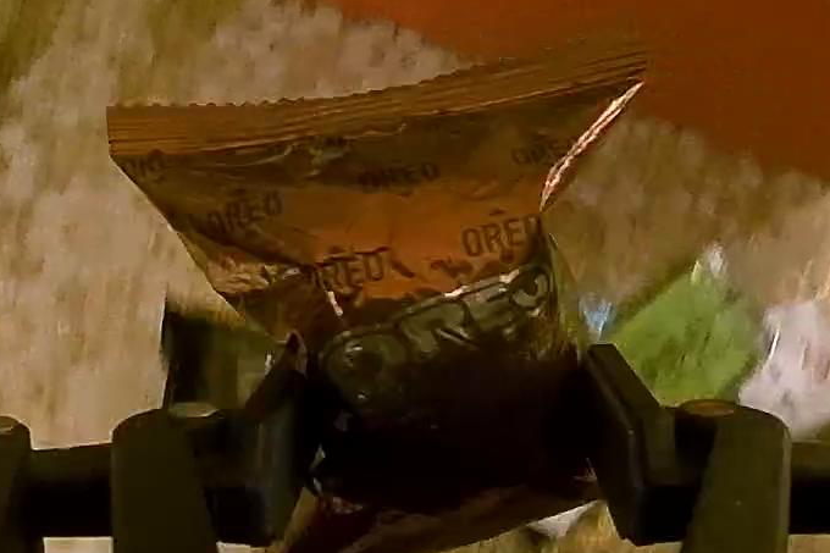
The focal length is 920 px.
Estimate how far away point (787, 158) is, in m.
0.412
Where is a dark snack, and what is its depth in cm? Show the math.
Location: (375, 230)
Endpoints: (375, 92), (438, 549)
Apparent span = √((438 − 375)² + (549 − 92)²) = 461 px
Actual span ≈ 7.1 cm
Depth = focal length × actual span ÷ apparent span = 920 × 7.1 ÷ 461 = 14.2 cm
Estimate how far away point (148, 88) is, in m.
0.345
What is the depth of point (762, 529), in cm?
7.4
